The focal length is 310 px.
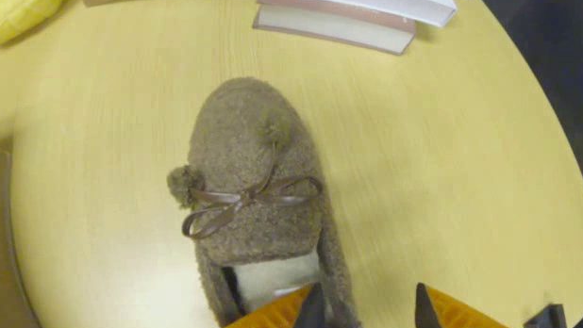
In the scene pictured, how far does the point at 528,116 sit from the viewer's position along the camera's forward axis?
0.31 metres

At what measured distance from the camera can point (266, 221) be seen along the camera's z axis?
5.73 inches

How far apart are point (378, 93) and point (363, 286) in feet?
0.67

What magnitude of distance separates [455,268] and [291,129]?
0.20m

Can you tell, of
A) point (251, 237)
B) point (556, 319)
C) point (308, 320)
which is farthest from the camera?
point (556, 319)

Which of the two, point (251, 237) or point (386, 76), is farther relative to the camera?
point (386, 76)

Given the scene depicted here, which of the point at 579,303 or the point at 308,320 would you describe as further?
the point at 579,303

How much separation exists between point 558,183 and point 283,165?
0.34 m

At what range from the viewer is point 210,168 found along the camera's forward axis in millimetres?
162

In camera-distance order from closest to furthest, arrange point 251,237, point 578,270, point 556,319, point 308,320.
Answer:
1. point 308,320
2. point 251,237
3. point 556,319
4. point 578,270

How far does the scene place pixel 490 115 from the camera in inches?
11.67

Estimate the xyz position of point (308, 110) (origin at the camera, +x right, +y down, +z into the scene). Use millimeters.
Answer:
(13, -54, 271)

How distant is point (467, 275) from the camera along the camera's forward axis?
0.23 m

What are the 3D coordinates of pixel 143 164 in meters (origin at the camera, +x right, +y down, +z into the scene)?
(-0.126, -0.001, 0.239)

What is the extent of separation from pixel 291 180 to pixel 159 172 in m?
0.14

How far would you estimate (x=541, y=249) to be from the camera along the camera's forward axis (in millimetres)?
245

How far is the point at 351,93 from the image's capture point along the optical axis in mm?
284

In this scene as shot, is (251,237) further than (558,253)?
No

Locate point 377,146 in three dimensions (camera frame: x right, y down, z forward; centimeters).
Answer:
(7.6, -1.8, 26.7)

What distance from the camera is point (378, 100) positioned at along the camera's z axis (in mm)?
285

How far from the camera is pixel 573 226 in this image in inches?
10.13

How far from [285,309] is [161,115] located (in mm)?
210

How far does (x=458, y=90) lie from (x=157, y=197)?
0.33m
